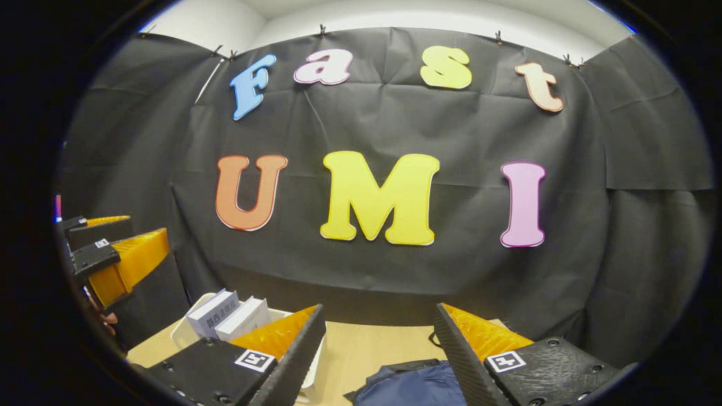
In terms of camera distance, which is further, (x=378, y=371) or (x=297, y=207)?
(x=297, y=207)

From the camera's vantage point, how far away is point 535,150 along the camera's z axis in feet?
1.85

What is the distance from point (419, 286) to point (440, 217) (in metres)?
0.26

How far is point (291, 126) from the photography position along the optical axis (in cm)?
74.6

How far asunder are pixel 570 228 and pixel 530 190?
0.25 m

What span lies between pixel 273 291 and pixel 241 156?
0.59 metres

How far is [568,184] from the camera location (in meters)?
0.52

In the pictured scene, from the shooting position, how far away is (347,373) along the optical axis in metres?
0.42

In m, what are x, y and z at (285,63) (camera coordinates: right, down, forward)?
(-0.360, -0.714, 0.776)

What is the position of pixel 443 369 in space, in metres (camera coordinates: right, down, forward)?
(0.186, 0.456, 0.365)

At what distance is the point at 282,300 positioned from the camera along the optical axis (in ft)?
2.36

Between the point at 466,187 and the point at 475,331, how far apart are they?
24.23 inches

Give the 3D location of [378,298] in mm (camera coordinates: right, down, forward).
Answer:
(51, 357, 671)

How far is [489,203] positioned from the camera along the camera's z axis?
607 mm

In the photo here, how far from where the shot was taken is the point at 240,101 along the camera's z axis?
0.81 meters

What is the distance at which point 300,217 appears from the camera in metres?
0.72

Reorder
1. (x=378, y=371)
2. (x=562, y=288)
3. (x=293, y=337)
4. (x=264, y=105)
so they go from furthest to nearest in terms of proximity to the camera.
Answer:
(x=264, y=105) → (x=562, y=288) → (x=378, y=371) → (x=293, y=337)

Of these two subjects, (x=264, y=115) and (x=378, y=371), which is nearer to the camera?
(x=378, y=371)

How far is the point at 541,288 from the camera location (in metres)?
0.55

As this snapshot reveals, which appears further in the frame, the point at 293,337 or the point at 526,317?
the point at 526,317

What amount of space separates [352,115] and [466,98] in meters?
0.40

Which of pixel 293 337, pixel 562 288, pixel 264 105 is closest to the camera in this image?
pixel 293 337

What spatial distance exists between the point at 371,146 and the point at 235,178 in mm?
537
